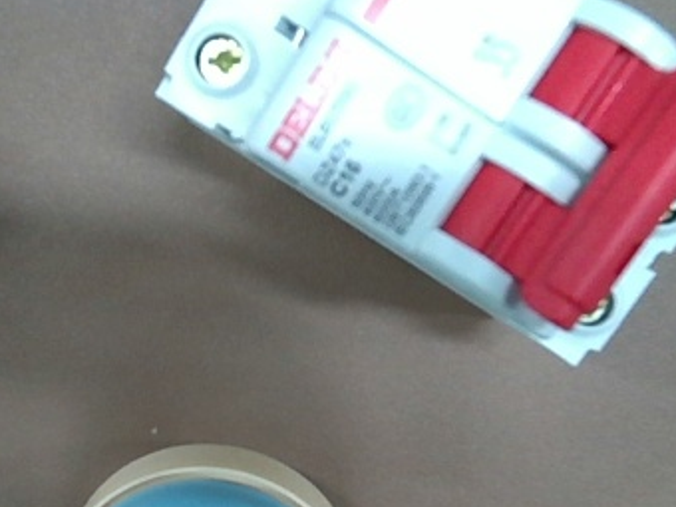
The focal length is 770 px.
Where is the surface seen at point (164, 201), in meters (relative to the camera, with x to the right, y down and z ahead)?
(-0.035, -0.010, 0.152)

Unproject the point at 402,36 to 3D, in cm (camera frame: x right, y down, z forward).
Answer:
(0.7, -2.4, 8.9)

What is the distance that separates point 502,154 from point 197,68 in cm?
4.6

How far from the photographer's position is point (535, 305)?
8.8 cm

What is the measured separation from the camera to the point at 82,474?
0.510ft

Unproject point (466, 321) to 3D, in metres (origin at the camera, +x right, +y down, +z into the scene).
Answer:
(0.026, 0.014, 0.159)

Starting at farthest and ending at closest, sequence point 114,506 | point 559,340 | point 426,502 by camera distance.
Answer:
point 426,502 > point 114,506 > point 559,340

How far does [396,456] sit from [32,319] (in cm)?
8.1

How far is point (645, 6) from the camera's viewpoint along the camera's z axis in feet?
0.52

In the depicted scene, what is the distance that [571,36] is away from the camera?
9.0 centimetres

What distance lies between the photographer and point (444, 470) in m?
0.16

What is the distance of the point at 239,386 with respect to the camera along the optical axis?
6.17 inches

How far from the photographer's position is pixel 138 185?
0.496 ft

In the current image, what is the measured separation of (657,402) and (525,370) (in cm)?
2.8

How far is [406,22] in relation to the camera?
0.292 feet

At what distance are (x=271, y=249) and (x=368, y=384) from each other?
0.03 m

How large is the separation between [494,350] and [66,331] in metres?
0.09

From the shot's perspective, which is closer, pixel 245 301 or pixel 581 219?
pixel 581 219

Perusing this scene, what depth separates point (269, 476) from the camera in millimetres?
151

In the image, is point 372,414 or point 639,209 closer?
point 639,209

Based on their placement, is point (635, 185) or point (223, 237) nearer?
point (635, 185)

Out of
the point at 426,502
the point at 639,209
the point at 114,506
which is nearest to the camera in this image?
the point at 639,209

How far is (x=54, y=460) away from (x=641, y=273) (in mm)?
117
